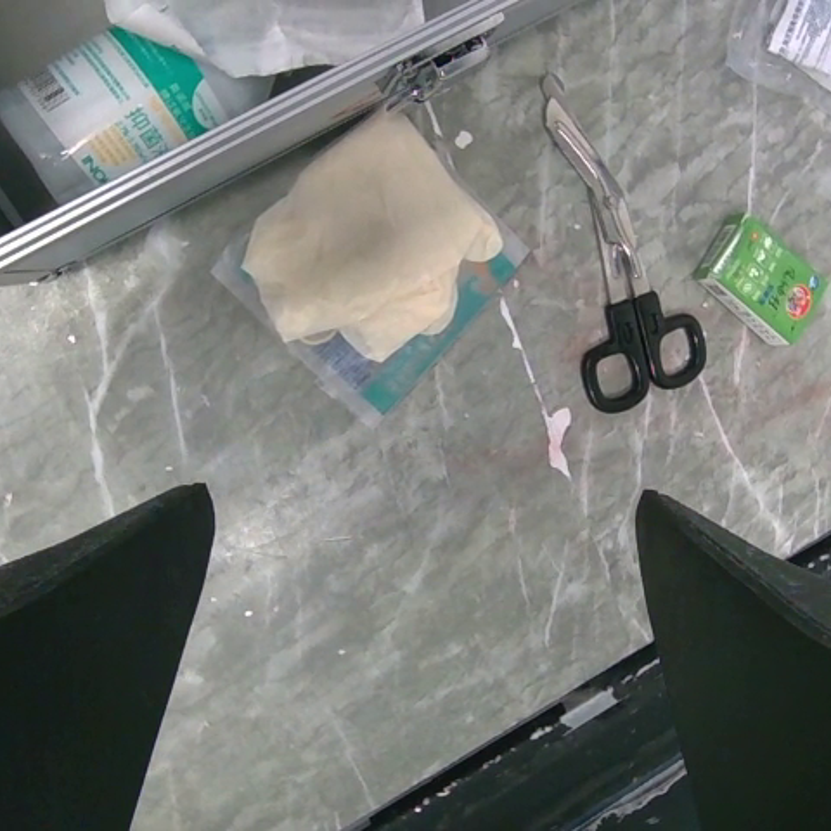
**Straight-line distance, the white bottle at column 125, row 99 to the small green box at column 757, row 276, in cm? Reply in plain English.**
A string stretched from the white bottle at column 125, row 99 to the small green box at column 757, row 276 would measure 25.7cm.

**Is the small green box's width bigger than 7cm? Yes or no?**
no

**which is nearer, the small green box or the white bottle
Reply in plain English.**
The nearer to the camera, of the small green box and the white bottle, is the white bottle.

